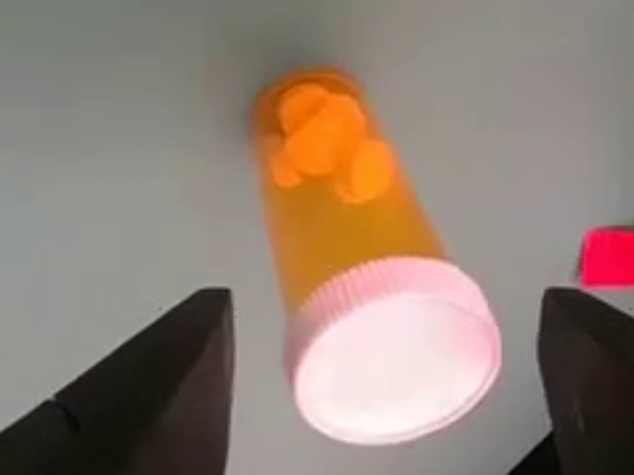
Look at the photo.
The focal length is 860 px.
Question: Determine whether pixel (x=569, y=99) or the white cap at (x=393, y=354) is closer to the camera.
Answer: the white cap at (x=393, y=354)

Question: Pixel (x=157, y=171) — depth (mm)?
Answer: 148 mm

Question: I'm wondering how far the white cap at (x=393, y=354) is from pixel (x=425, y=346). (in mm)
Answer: 4 mm

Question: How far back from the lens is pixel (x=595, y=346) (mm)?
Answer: 90 mm

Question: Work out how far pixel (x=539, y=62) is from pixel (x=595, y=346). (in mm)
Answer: 69 mm

